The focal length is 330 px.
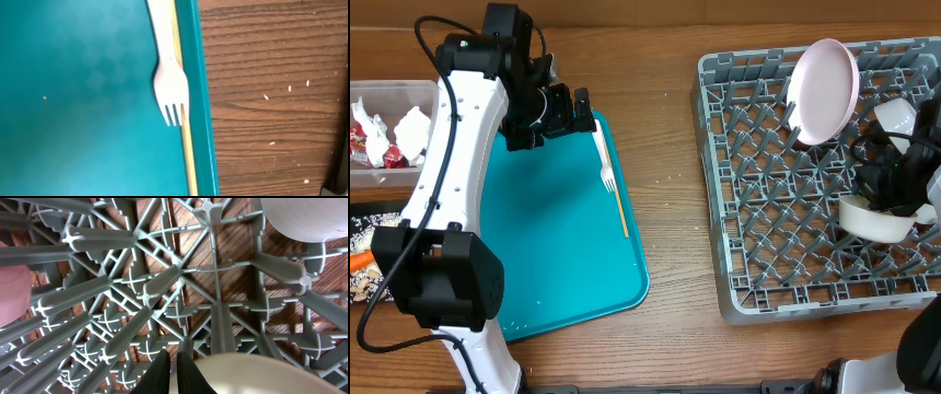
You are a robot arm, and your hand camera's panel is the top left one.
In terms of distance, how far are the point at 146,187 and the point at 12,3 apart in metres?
0.173

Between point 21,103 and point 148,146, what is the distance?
3.98 inches

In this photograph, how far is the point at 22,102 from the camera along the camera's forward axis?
231 mm

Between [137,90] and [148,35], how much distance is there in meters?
0.043

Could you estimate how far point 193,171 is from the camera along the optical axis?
0.286 meters

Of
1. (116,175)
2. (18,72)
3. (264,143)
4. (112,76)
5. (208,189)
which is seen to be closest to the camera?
(18,72)

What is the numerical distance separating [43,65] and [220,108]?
0.146m

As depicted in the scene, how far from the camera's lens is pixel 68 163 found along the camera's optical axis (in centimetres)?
25.4

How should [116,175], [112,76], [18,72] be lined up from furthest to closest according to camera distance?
[116,175] > [112,76] > [18,72]

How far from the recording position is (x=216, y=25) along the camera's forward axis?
0.262 m

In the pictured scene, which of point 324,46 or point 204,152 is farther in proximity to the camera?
point 324,46

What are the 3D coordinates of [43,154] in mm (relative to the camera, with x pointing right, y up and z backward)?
(-98, -42, -246)

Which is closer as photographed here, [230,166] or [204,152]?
[204,152]

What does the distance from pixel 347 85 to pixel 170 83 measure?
193mm

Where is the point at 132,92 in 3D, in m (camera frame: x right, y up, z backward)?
(-0.032, 0.004, -0.253)

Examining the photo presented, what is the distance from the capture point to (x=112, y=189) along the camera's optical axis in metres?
0.272

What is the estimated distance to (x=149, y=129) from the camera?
0.874 feet

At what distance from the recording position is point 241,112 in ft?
0.965

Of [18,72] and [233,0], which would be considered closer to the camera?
[18,72]

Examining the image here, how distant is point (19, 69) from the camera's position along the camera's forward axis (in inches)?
8.83

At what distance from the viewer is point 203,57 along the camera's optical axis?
24.8cm

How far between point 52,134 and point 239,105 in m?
0.157

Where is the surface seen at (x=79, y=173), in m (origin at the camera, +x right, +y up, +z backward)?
(-0.075, -0.059, -0.258)
